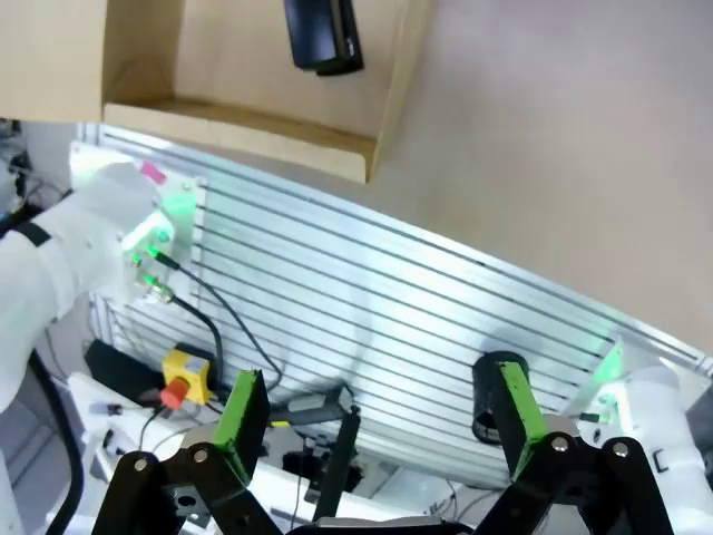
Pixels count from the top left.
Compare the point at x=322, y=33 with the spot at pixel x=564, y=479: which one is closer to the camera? The spot at pixel x=564, y=479.
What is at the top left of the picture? An open wooden drawer or box
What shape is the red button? The red button is round, like a short cylinder.
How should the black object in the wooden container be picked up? Grip it across its narrow sides and lift it straight up, clear of the wooden walls.
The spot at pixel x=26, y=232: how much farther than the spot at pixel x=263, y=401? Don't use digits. Twenty-one centimetres.
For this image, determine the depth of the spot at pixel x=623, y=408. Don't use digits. Forty-five centimetres.
